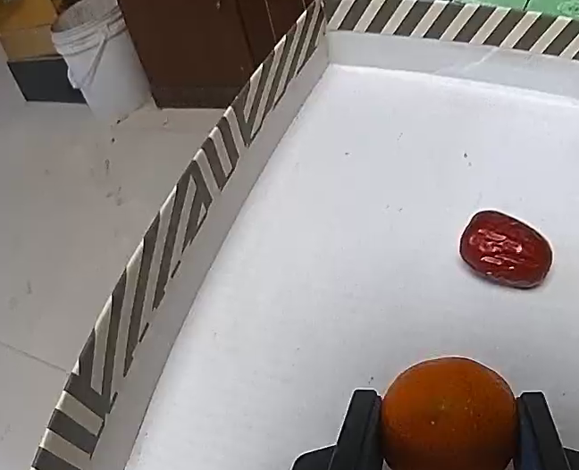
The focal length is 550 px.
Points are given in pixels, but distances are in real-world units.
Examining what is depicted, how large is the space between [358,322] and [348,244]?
3.0cm

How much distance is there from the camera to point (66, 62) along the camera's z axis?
1.708m

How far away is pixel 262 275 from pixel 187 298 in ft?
0.085

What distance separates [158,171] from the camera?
157.1cm

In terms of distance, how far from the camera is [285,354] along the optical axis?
0.160m

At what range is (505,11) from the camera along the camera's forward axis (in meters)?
0.198

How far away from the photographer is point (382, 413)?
11.0cm

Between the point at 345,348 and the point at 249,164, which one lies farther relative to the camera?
the point at 249,164

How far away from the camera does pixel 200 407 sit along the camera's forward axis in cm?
15.4

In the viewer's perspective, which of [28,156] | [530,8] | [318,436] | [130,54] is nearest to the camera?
[318,436]

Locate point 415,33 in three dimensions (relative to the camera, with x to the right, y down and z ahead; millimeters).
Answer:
(50, -87, 221)

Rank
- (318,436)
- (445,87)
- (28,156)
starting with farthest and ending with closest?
(28,156), (445,87), (318,436)

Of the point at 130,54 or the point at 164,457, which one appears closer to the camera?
the point at 164,457

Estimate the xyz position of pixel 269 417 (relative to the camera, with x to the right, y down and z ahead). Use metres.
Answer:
(-0.007, 0.050, 0.148)

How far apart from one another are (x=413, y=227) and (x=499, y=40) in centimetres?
9.4

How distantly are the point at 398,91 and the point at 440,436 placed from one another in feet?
0.541

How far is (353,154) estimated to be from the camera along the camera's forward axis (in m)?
0.208

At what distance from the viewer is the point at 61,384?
47.01 inches

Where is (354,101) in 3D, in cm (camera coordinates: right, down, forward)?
(2.6, -5.7, 22.9)

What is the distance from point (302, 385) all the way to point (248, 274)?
4.4 cm

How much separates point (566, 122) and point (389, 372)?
13.0cm

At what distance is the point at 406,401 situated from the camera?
0.107 meters

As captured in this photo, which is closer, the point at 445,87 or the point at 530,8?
the point at 445,87
